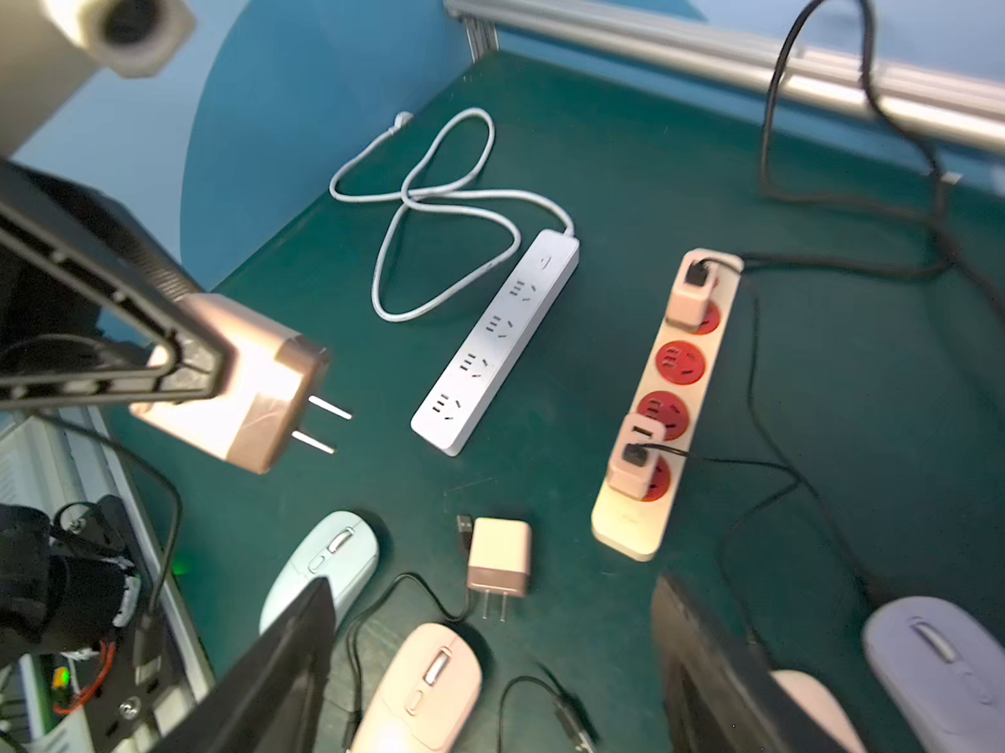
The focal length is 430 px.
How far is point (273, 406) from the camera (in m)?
0.13
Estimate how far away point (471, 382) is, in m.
0.39
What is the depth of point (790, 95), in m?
0.42
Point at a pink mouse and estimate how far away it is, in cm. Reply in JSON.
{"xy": [426, 696], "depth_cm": 27.4}
